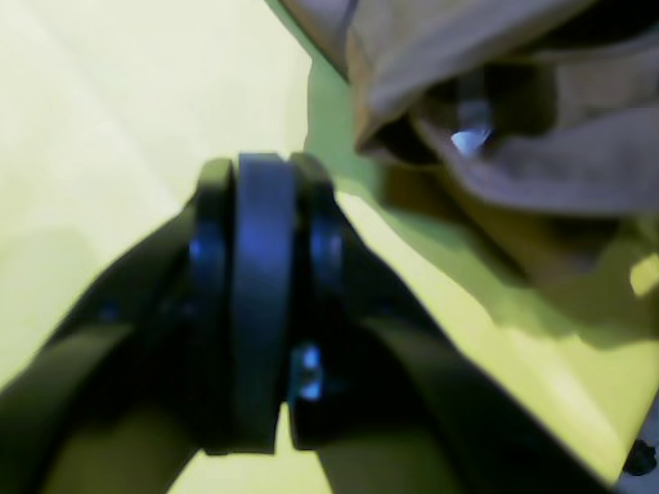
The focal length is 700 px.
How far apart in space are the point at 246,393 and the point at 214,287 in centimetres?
1.6

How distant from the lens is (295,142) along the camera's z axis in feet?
0.745

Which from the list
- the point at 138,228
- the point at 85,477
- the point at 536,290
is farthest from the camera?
the point at 536,290

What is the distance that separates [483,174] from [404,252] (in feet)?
0.119

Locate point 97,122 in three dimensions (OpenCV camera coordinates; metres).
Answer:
(-0.064, -0.034, 0.187)

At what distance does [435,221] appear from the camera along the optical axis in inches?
10.03

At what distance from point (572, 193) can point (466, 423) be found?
17.7 centimetres

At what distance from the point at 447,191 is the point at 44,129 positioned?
0.145m

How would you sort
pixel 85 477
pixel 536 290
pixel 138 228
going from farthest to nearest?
1. pixel 536 290
2. pixel 138 228
3. pixel 85 477

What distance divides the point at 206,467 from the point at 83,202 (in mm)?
76

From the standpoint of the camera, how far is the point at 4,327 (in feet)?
0.513

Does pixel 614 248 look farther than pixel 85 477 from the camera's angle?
Yes

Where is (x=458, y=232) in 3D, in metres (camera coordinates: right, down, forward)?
(0.045, -0.005, 0.259)

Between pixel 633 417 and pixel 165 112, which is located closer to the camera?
pixel 165 112

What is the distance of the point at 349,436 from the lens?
9.1cm

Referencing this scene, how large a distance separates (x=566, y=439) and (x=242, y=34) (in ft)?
0.590

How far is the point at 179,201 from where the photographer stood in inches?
7.67

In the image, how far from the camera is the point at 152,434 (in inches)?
3.46

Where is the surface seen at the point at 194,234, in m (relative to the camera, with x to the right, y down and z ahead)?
(-0.019, -0.002, 0.097)

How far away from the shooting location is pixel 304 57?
9.49 inches

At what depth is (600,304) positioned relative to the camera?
0.294 meters

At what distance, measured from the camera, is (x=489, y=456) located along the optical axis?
2.57 inches
